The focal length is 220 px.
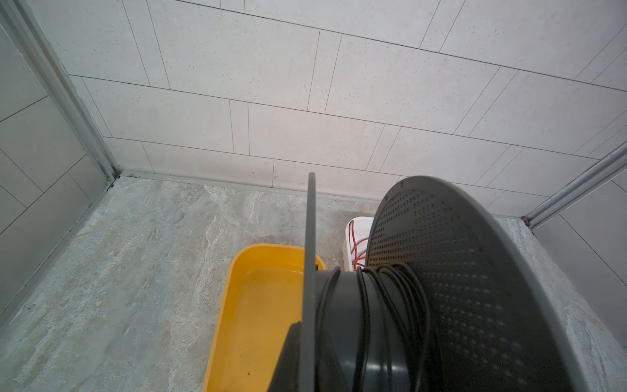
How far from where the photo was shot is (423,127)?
48.2cm

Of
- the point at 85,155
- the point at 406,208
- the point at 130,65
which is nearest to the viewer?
the point at 406,208

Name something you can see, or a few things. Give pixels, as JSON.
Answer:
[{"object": "black cable", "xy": [363, 306]}]

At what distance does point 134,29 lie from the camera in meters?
0.36

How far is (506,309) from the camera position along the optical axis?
2.63 inches

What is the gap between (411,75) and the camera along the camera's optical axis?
0.41m

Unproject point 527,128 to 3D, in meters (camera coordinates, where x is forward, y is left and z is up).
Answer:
(0.477, -0.490, 0.165)

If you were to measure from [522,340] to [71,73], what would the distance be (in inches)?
25.92

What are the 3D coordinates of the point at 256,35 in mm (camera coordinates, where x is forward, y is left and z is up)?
(367, 77, 272)

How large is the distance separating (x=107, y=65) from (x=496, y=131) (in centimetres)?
79.4

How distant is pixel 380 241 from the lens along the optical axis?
0.17m

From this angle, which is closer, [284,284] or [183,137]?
[284,284]

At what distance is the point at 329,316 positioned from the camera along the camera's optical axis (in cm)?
10.4

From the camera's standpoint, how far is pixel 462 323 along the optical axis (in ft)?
0.28

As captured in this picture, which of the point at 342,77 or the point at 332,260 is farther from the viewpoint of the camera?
the point at 332,260

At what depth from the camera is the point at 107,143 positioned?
510mm

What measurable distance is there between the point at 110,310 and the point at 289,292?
289 millimetres

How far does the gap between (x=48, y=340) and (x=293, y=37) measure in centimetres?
57.3
